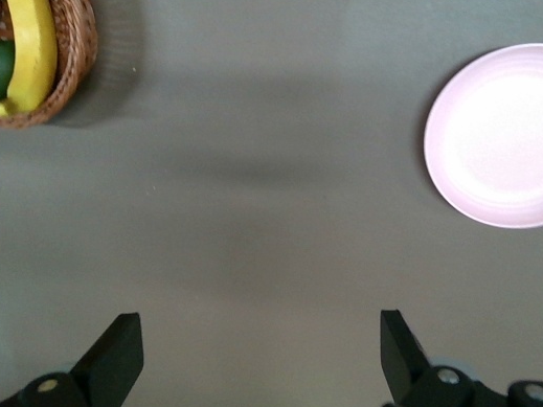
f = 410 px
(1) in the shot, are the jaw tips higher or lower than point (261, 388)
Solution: The jaw tips are higher in the shot.
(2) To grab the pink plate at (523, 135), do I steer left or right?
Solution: Hmm, right.
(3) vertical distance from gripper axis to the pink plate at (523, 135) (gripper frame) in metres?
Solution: A correction of 0.066 m up.
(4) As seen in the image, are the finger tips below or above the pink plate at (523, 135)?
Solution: The finger tips appear below the pink plate at (523, 135) in the image.
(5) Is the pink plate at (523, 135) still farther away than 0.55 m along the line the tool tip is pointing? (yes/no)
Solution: No
